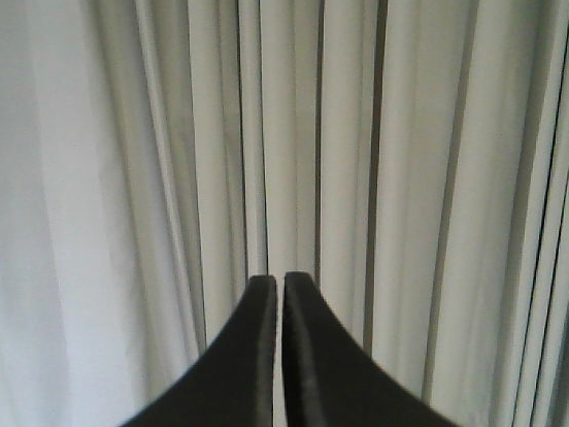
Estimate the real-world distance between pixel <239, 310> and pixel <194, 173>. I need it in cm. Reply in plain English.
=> ~92.5cm
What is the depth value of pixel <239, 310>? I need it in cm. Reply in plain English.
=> Estimated at 9.8cm.
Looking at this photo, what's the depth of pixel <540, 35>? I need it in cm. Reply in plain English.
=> The camera is 88.0cm from pixel <540, 35>.
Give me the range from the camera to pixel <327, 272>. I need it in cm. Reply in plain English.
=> 104.9cm from the camera.
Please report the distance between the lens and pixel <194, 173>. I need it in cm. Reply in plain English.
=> Approximately 100.2cm.
